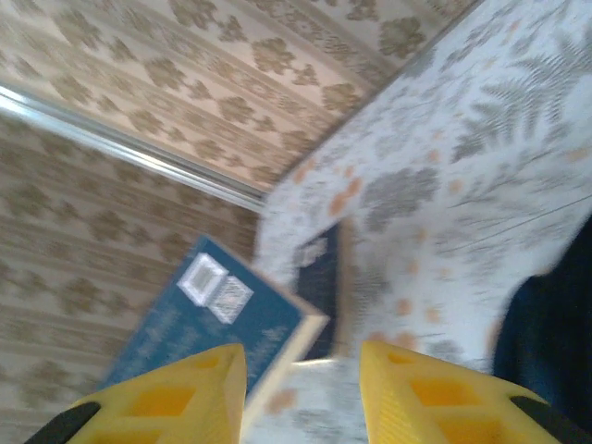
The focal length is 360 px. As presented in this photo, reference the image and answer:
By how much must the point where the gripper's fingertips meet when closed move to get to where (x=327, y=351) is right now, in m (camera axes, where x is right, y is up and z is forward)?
(0.034, -0.121, 0.343)

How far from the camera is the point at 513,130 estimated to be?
33.4cm

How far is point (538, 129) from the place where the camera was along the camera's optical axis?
31.3 centimetres

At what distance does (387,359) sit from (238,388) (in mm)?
35

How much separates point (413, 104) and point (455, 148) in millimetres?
120

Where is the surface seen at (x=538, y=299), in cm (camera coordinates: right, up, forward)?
(14.1, -4.5, 21.0)

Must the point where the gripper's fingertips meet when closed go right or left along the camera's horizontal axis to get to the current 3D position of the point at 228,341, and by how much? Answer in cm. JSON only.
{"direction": "left", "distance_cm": 4.3}

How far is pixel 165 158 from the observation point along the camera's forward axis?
789mm

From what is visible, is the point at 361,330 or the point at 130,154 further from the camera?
the point at 130,154

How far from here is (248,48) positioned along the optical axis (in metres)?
0.564

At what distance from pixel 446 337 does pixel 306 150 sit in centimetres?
51.4

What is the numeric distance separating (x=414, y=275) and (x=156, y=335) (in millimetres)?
256

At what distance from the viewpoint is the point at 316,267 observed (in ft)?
1.747

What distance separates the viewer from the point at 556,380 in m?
0.176

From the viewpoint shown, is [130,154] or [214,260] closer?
[214,260]

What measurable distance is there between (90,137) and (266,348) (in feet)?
2.326

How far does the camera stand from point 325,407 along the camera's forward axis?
16.76 inches

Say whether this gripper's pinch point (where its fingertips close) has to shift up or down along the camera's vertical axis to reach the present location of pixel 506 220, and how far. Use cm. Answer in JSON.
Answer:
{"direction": "up", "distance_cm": 3.7}

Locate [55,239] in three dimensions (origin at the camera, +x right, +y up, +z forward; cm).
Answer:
(-43.7, -3.1, 64.1)

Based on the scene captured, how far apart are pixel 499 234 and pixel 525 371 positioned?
152 millimetres

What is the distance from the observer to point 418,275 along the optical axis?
37.4 cm

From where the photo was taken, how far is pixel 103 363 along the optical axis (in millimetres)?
611

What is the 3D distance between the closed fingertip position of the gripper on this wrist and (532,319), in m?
0.172

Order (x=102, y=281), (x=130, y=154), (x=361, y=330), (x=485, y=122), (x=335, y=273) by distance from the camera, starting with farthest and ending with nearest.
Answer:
(x=130, y=154), (x=102, y=281), (x=335, y=273), (x=361, y=330), (x=485, y=122)

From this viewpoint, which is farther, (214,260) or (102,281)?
(102,281)

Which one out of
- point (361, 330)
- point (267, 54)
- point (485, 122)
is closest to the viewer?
point (485, 122)

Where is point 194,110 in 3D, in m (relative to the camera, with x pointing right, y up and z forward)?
(-0.199, 0.212, 0.688)
